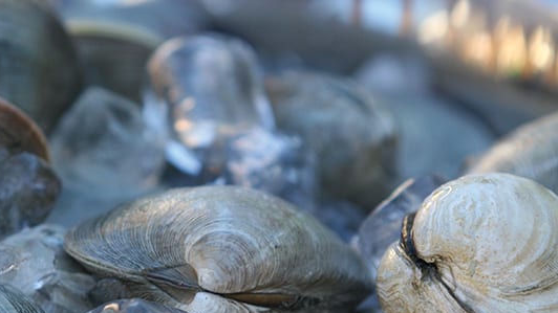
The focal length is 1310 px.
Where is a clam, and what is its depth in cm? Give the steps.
Position in the image: (229, 263)
Edges: (71, 229), (365, 294)
Span in pixels = √((365 − 71)² + (294 − 229)²) = 301 px
Actual span ≈ 6.9 cm
Distance = focal length × actual span ÷ span in pixels = 1310 × 6.9 ÷ 301 = 30.0 cm
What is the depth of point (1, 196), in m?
0.335
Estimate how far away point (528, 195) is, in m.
0.282
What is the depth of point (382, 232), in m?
0.335
